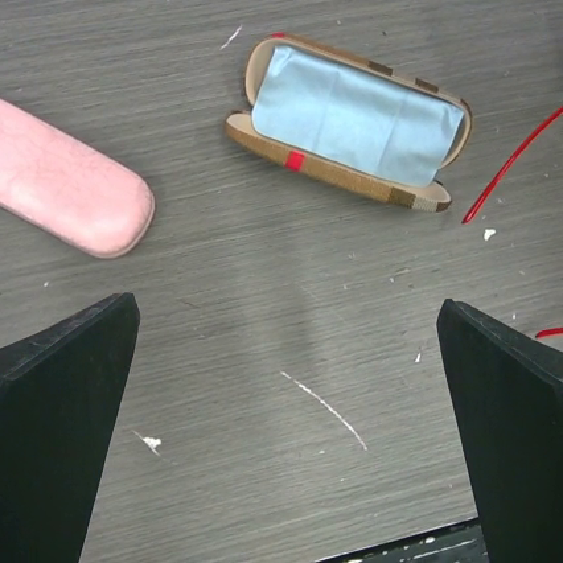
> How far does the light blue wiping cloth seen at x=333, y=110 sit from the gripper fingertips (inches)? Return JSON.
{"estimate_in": 9.4}
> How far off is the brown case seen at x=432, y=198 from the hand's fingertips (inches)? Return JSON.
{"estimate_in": 8.2}
